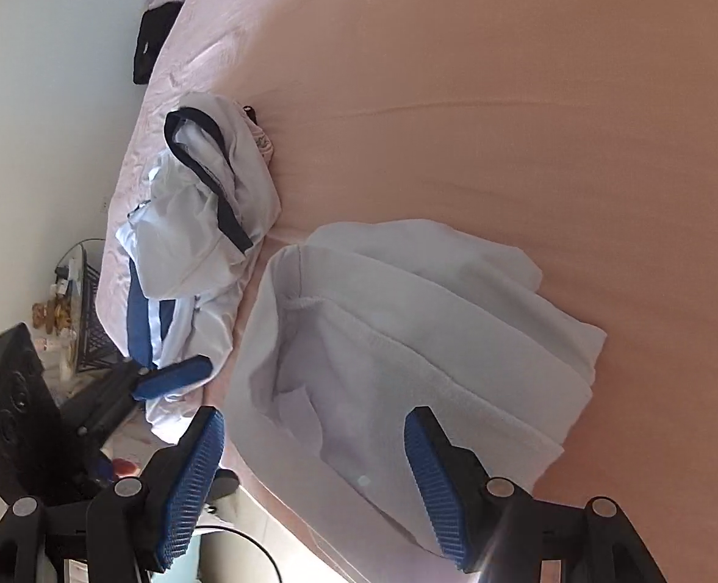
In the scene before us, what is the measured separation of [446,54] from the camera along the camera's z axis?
23.4cm

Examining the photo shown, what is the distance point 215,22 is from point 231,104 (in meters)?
0.479

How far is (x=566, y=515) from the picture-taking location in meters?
0.070

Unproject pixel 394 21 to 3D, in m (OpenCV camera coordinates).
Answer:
(0.039, -0.241, 0.271)

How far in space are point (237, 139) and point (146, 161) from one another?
1.737ft

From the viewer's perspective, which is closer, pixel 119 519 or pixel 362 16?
pixel 119 519

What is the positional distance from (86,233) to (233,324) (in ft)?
6.537

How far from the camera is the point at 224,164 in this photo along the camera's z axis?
12.12 inches

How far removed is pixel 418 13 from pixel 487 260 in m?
0.244

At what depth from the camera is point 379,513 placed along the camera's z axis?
14.0 centimetres

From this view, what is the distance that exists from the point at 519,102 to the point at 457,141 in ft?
0.163

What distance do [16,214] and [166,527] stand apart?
2.257m

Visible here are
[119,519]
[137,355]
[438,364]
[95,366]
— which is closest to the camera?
[119,519]

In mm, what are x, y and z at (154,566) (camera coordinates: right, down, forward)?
(-41, 56, 53)

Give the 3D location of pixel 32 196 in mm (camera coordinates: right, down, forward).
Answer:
(-1739, -561, 1407)

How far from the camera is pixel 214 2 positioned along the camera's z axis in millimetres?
626

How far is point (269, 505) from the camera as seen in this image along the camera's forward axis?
294 mm

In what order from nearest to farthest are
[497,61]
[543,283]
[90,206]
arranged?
[543,283] → [497,61] → [90,206]

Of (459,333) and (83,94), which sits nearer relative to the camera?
(459,333)

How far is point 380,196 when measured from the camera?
26.0cm

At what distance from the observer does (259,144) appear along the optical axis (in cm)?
35.1

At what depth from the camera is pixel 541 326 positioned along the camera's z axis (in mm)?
144
